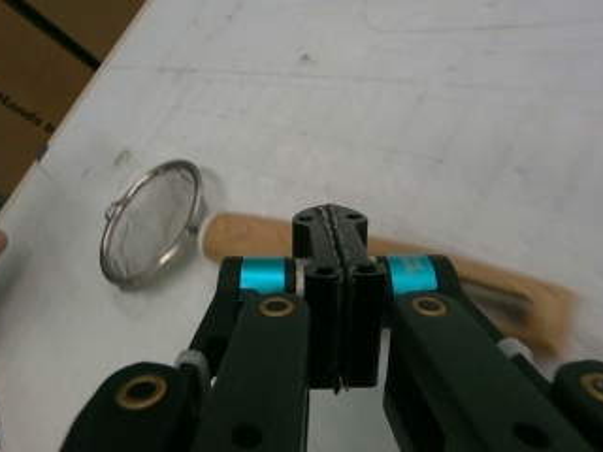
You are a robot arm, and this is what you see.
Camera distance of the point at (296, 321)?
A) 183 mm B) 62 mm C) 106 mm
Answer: B
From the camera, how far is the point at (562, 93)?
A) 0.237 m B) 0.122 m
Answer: B
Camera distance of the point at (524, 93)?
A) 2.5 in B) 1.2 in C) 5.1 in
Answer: C
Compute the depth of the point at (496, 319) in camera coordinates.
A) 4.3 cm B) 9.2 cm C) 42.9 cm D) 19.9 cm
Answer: B
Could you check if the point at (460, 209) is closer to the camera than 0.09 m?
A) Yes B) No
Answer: B
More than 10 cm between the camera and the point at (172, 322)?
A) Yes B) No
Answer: A
